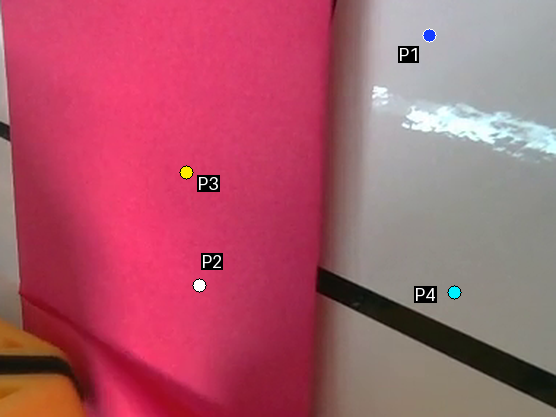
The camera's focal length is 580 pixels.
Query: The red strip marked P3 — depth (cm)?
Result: Roughly 10.2 cm
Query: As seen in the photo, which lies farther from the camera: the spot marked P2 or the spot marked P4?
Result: The spot marked P2
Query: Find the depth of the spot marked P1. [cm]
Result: Roughly 7.7 cm
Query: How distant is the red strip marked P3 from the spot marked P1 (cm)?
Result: Roughly 4.6 cm
